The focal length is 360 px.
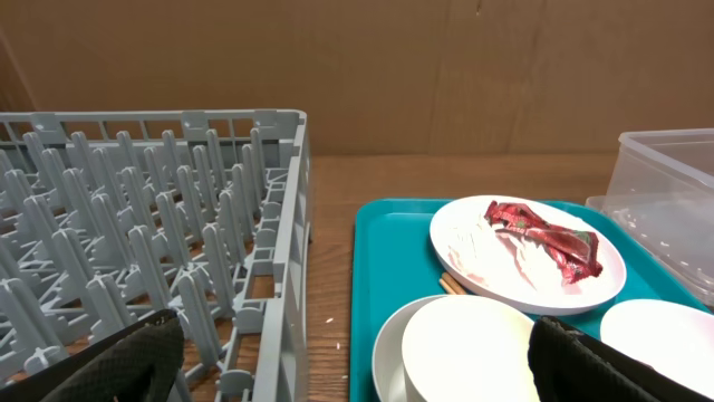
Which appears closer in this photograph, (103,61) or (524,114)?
(103,61)

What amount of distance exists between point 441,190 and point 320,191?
17.1cm

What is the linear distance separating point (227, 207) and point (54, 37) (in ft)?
1.413

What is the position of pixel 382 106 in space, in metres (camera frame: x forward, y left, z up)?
(0.577, -0.037, 0.152)

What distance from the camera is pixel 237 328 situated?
0.276m

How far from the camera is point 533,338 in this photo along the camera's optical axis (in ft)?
0.312

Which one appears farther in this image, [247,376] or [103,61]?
[103,61]

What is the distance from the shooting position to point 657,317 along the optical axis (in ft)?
0.880

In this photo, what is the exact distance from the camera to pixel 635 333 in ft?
0.886

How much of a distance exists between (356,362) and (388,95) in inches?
16.62

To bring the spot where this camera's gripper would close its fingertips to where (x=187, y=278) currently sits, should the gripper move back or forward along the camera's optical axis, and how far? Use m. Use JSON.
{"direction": "forward", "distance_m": 0.119}

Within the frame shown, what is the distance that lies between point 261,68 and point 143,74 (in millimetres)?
173

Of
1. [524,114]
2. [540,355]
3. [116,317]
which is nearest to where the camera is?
[540,355]

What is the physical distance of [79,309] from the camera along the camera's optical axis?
0.948ft

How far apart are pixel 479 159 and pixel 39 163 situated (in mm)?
617

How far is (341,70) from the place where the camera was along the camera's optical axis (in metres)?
0.545

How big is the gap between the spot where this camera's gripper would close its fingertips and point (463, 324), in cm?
12.0

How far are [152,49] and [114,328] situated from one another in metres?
0.435

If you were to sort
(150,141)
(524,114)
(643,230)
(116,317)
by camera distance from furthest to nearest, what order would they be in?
(524,114)
(150,141)
(643,230)
(116,317)

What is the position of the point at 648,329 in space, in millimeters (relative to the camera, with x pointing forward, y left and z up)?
(270, -219, -96)

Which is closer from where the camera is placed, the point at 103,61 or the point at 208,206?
the point at 208,206

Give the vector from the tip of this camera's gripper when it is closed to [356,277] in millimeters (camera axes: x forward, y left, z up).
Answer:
(239, 1, -35)

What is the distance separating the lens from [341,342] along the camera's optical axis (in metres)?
0.290

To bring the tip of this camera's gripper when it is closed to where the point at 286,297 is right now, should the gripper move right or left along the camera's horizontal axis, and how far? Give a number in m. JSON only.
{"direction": "left", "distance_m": 0.039}

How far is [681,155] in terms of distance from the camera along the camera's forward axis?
451mm

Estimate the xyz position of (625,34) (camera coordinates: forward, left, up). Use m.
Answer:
(0.546, -0.406, 0.256)

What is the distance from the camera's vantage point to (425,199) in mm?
456
